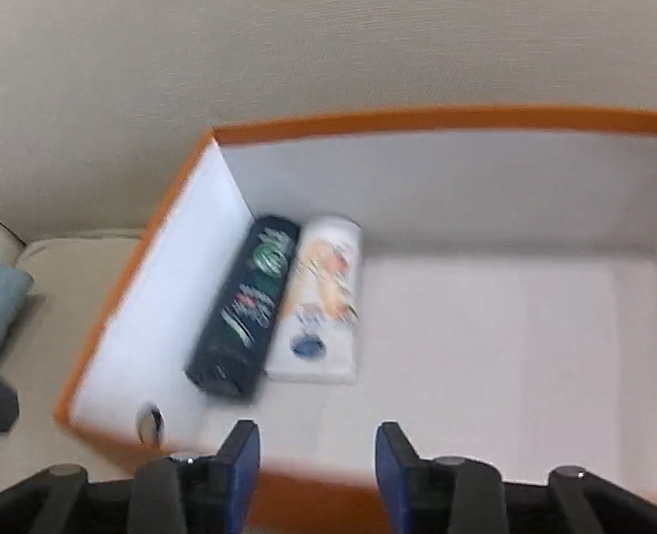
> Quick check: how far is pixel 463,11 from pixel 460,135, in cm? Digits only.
9.4
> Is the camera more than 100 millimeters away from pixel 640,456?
Yes
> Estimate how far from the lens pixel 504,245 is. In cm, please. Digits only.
35.3
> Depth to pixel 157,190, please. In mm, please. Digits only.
452
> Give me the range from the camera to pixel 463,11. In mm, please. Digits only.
326
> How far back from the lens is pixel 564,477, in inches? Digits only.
3.5
